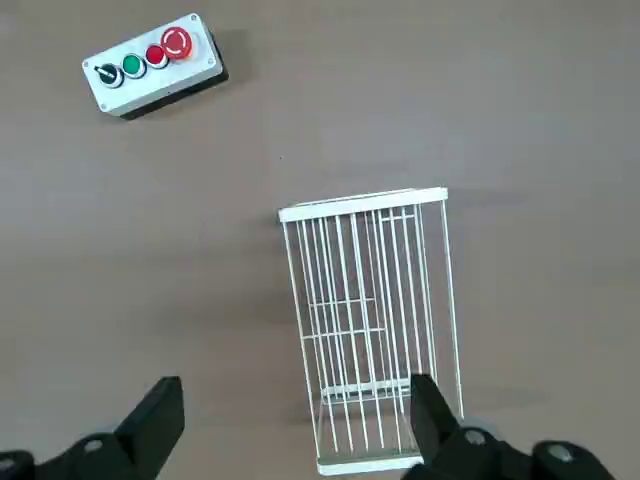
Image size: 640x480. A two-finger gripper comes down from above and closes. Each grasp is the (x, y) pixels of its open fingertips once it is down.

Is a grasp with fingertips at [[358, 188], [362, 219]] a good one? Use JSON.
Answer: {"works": true}

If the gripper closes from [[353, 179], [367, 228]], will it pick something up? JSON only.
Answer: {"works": true}

